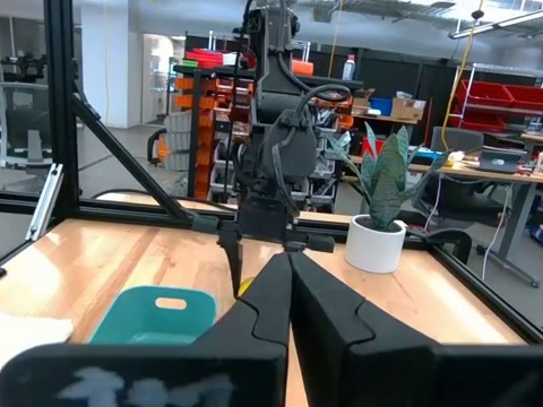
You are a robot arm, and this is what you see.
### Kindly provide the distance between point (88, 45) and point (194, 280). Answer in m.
distance from point (88, 45) to point (194, 280) is roughly 5.11 m

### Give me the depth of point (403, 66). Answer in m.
As far as I can tell, point (403, 66) is 4.21 m from the camera.

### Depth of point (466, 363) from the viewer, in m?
The camera sees point (466, 363) at a depth of 0.04 m.

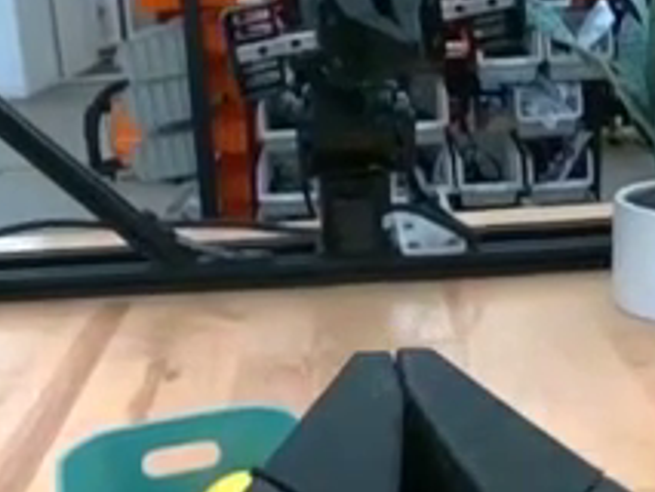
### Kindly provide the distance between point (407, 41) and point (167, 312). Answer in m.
distance from point (407, 41) to point (167, 312) is roughly 0.29 m

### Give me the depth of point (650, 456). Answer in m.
As far as I can tell, point (650, 456) is 0.49 m from the camera.

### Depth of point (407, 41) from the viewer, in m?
The camera sees point (407, 41) at a depth of 0.56 m.

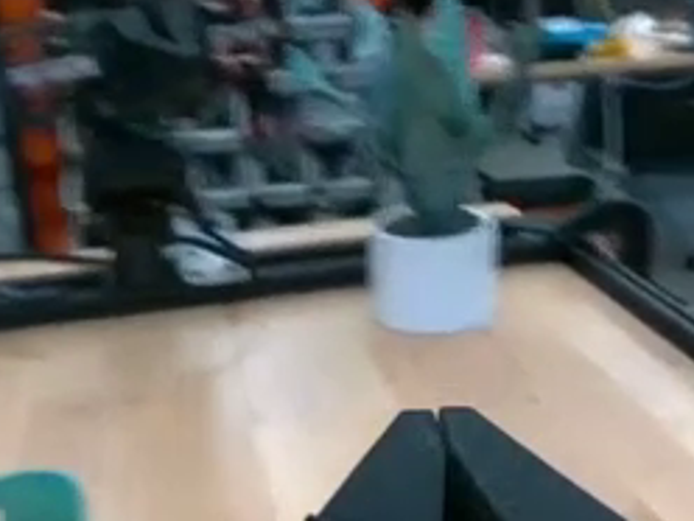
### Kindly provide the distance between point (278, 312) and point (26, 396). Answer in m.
distance from point (278, 312) to point (26, 396) is roughly 0.21 m

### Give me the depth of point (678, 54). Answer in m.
As far as I can tell, point (678, 54) is 2.46 m from the camera.

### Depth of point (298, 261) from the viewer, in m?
The camera sees point (298, 261) at a depth of 0.80 m.

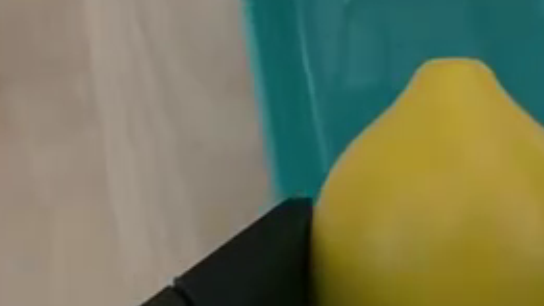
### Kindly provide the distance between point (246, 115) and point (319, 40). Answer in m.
distance from point (246, 115) to point (319, 40) is roughly 0.03 m

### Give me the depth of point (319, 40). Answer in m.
As far as I can tell, point (319, 40) is 0.20 m from the camera.

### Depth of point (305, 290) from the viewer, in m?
The camera sees point (305, 290) at a depth of 0.10 m.

